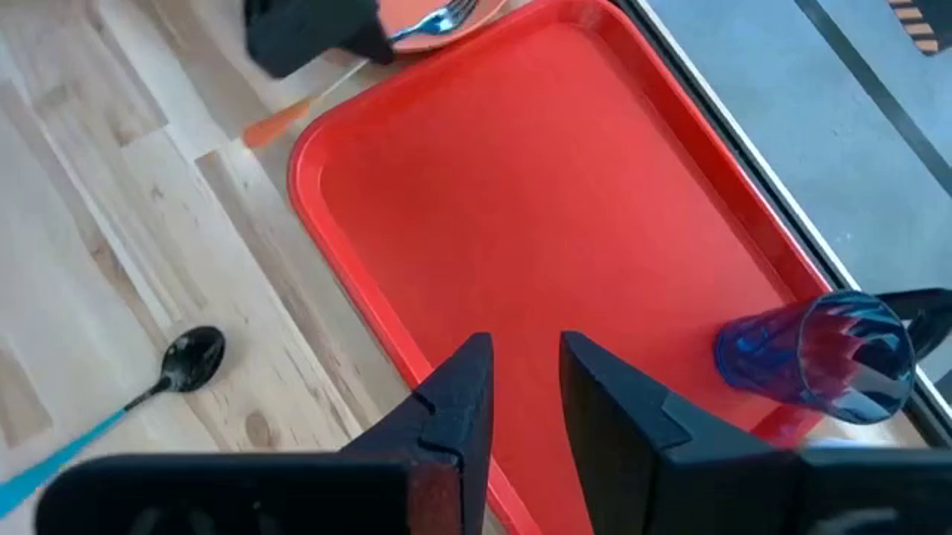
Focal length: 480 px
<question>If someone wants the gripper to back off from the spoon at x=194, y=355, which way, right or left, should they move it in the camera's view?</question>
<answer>right</answer>
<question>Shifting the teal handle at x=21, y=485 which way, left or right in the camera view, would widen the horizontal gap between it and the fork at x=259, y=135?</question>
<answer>left</answer>
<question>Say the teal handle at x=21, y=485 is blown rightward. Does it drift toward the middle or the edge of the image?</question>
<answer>the middle</answer>
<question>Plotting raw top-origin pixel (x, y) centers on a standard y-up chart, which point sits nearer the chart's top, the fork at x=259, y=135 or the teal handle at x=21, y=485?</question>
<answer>the teal handle</answer>
